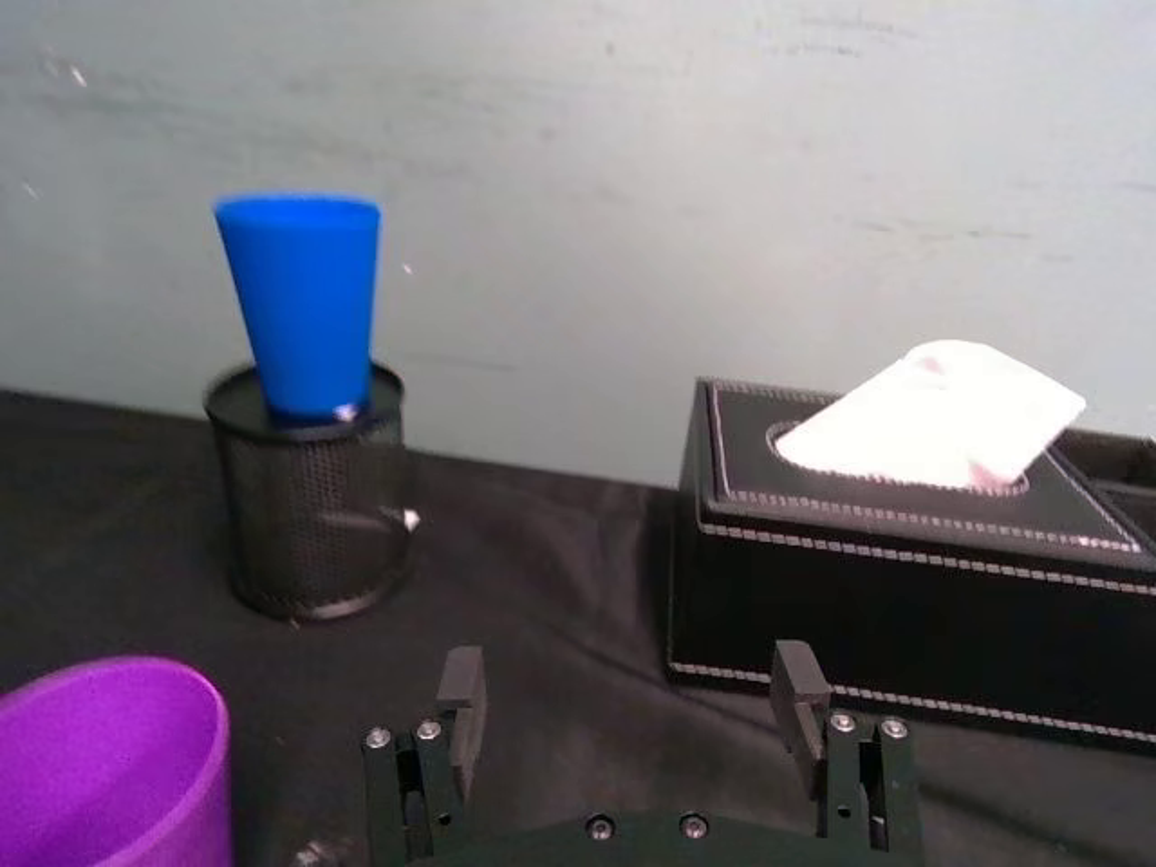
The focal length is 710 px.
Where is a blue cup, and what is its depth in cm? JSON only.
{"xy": [298, 248], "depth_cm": 26.3}
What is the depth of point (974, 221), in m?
0.606
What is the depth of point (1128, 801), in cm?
28.0
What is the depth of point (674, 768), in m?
0.276
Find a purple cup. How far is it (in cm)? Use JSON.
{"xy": [114, 745], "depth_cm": 20.0}
